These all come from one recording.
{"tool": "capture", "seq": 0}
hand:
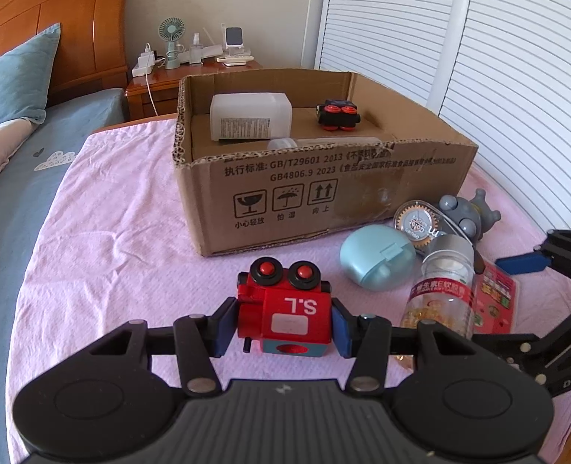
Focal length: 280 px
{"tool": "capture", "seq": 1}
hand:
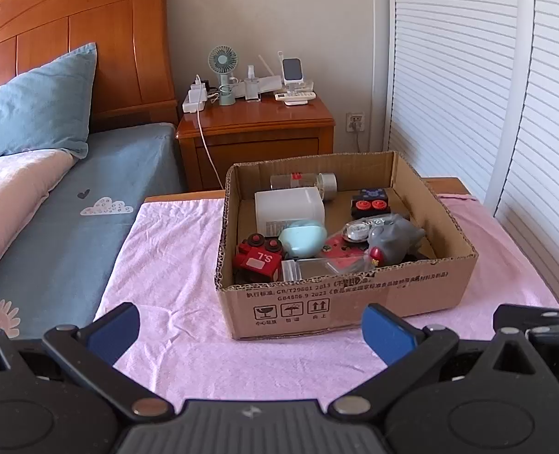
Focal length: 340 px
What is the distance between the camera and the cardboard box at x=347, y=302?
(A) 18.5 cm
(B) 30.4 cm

(B)

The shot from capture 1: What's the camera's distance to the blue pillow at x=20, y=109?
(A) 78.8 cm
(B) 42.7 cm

(A)

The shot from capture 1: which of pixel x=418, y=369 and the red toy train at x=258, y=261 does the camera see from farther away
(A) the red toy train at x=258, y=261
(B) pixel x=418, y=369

(A)

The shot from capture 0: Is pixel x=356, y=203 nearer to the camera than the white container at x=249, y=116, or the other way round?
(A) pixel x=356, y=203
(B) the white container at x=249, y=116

(A)

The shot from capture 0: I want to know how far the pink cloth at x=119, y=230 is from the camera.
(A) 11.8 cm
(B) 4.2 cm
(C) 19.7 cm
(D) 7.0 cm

(C)

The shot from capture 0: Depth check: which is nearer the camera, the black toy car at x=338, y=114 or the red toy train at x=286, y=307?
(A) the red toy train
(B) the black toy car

(A)

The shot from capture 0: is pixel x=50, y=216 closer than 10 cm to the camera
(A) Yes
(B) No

(B)

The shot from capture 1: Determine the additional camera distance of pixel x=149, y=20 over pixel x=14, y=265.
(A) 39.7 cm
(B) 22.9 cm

(A)

